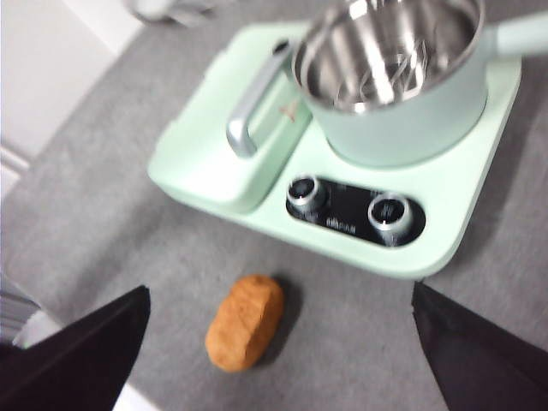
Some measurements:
Q: Taking the surface at (241, 351) as the reference, how far behind it is the surface at (137, 56) in depth? A rough figure will do. Write numbers in words.
A: Four hundred ninety-two millimetres
Q: How far does the camera sit from the surface at (125, 118)? A rough figure will do. Write numbers in words.
A: Seven hundred eighteen millimetres
Q: For this image, determine the depth of the potato at pixel (244, 322). A rough figure will do. Write numbers in words.
A: Three hundred forty-nine millimetres
Q: Depth reading at the surface at (296, 223)? A rough figure will do. Write numbers in words.
A: Three hundred sixty-five millimetres
Q: Next, the distance between the potato at pixel (244, 322) and the surface at (125, 118). A rough figure will do. Write numbers in words.
A: Five hundred twenty-two millimetres
Q: Is the surface at (156, 104) or is the surface at (412, 141) the farther one from the camera?
A: The surface at (156, 104)
Q: What's the camera depth reading for the surface at (310, 20)? A rough figure will do. Write numbers in words.
A: Six hundred eighteen millimetres
